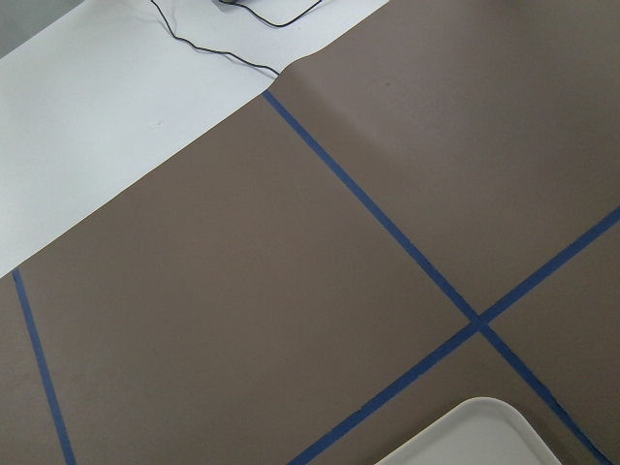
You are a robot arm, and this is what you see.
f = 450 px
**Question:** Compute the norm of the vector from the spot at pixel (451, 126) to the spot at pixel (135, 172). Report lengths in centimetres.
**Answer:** 51.3 cm

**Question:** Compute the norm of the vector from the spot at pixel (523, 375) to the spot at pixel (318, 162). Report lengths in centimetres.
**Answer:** 30.7 cm

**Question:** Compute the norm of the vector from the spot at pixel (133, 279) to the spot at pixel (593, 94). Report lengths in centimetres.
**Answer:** 54.9 cm

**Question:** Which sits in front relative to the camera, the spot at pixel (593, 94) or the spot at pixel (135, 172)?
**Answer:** the spot at pixel (593, 94)

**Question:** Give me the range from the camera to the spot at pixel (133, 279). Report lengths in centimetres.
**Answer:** 52.8 cm

